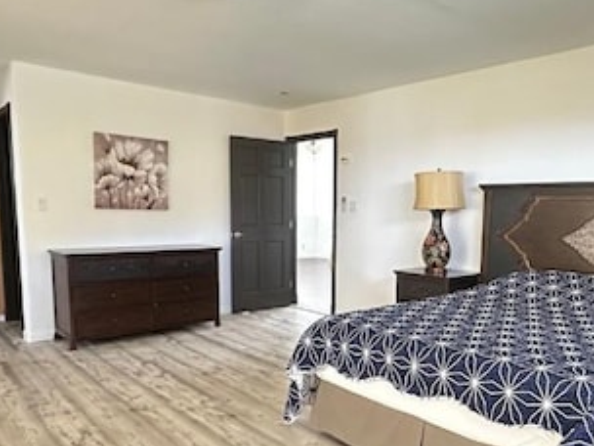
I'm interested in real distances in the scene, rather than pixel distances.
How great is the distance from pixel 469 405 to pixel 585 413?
43cm

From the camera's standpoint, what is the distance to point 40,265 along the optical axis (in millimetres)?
4679

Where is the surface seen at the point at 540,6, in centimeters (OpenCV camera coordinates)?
(134, -116, 281)

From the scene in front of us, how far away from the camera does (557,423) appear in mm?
1608

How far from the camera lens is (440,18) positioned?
10.1ft

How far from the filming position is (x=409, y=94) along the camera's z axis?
469cm

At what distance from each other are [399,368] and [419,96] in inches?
120

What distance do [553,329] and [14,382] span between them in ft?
11.0

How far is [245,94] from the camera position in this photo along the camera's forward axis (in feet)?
17.5

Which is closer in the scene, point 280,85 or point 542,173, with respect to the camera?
point 542,173

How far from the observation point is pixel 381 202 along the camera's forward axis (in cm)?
493

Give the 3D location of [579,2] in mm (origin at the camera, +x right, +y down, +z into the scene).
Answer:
(1513, -1154, 2722)

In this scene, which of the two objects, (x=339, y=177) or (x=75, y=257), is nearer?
(x=75, y=257)

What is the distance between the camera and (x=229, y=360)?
156 inches

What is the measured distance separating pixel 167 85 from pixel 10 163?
64.4 inches

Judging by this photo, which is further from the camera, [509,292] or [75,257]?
[75,257]

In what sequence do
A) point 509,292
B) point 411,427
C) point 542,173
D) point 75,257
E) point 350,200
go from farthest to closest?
1. point 350,200
2. point 75,257
3. point 542,173
4. point 509,292
5. point 411,427

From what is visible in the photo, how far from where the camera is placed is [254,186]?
5.85m

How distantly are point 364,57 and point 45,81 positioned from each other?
2.66m

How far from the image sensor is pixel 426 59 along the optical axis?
3.89 meters

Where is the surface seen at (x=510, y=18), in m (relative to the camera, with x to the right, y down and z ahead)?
(1.25, -1.16, 3.00)

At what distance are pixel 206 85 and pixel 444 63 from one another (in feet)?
7.19

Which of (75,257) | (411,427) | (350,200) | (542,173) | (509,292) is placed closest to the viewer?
(411,427)
